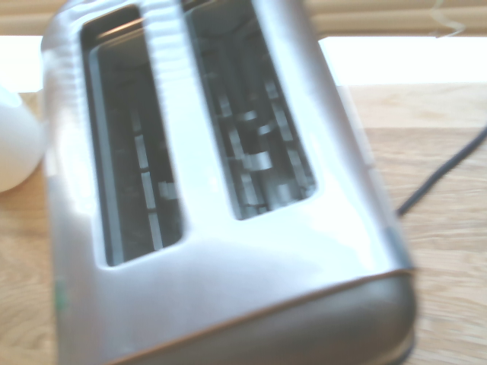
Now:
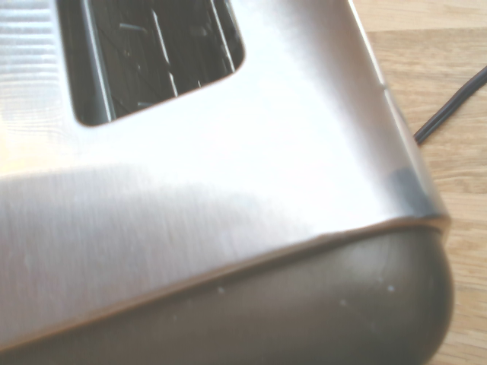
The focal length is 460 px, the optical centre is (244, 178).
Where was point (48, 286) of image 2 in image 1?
[225, 298]
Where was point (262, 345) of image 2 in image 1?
[330, 328]
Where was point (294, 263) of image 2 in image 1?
[345, 290]
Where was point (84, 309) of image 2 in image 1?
[244, 310]
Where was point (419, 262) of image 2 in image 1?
[402, 291]
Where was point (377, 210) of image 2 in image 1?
[383, 266]
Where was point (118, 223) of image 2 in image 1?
[258, 269]
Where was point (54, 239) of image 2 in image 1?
[226, 275]
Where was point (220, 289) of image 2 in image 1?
[310, 301]
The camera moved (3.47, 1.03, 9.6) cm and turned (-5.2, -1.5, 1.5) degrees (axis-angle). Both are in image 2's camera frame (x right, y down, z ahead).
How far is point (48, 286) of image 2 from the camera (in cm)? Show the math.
Match in image 1: (225, 298)
Lens distortion: small
With the camera's turn undone = (225, 298) rotated by (5.2, 1.5, -1.5) degrees = (240, 255)
Shift in x = 240 - 48 = 192 px
Pixels from centre = 240 - 244 = -4 px
Depth = (focal length · move right - pixels from centre · move ahead) / shift = (460 · 3.47 - (-4) · 9.6) / 192 = (1596.2 - (-38.4)) / 192 = 1634.6 / 192 = 8.5 cm
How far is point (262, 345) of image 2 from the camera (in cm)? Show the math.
Match in image 1: (330, 328)
Lens distortion: small
With the camera's turn undone = (330, 328) rotated by (5.2, 1.5, -1.5) degrees = (344, 281)
Shift in x = 344 - 262 = 82 px
Pixels from centre = 344 - 244 = 100 px
Depth = (focal length · move right - pixels from centre · move ahead) / shift = (460 · 3.47 - 100 · 9.6) / 82 = (1596.2 - 960) / 82 = 636.2 / 82 = 7.8 cm
